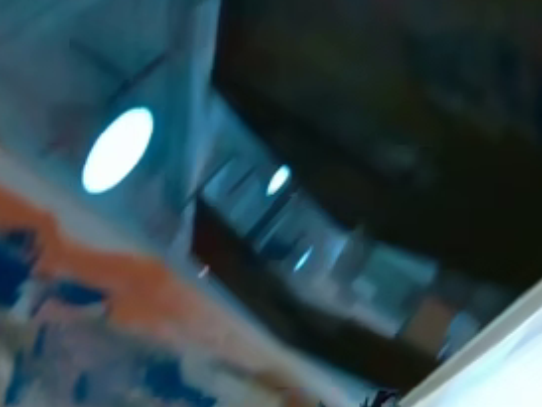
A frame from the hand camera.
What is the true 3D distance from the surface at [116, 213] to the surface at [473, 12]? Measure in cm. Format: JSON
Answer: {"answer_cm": 112.1}
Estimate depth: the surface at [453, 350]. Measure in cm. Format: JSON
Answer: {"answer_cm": 84.2}
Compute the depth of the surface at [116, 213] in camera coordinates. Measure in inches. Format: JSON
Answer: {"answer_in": 50.1}
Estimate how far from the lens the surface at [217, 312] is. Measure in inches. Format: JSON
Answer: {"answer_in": 47.0}
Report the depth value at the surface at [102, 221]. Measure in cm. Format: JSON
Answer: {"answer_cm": 126.4}
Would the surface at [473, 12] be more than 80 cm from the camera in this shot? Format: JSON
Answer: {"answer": true}
